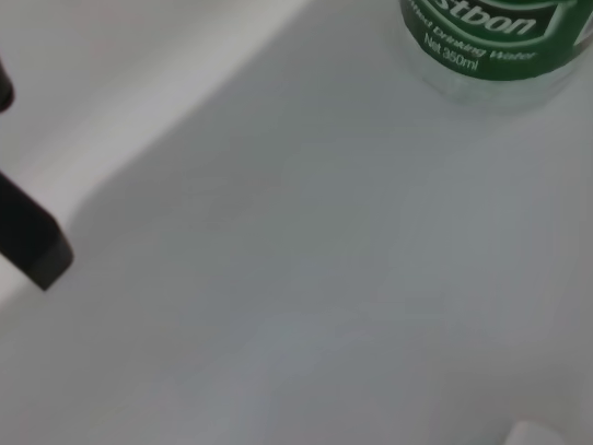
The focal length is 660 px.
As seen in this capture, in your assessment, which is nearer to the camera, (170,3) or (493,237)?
(493,237)

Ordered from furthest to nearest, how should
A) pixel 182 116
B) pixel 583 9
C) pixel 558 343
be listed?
pixel 182 116 → pixel 558 343 → pixel 583 9

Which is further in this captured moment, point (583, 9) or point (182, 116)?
point (182, 116)

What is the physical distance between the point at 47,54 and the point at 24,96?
0.056 feet

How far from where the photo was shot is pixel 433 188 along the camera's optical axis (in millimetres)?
207

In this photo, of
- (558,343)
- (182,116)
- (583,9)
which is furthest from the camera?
(182,116)

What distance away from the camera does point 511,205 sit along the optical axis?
0.203m

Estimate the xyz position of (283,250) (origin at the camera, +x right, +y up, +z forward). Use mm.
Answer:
(-4, -9, 208)

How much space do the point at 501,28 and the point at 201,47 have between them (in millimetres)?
107

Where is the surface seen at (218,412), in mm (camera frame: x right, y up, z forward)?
(-23, -57, 198)

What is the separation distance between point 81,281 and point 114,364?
2.9 cm

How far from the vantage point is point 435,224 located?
204mm

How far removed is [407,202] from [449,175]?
0.051 feet

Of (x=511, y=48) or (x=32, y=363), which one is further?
(x=32, y=363)

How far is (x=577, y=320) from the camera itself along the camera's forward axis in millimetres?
192

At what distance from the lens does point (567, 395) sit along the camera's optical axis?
18.8 centimetres

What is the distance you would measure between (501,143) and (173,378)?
0.410 feet

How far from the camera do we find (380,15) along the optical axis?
0.733 ft

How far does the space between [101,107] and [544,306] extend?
0.156 meters

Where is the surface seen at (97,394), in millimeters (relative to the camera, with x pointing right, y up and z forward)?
(-61, -53, 204)

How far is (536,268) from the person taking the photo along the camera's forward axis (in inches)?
7.77

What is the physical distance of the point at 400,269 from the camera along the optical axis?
20.2 centimetres

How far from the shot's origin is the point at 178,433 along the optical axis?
0.198 m
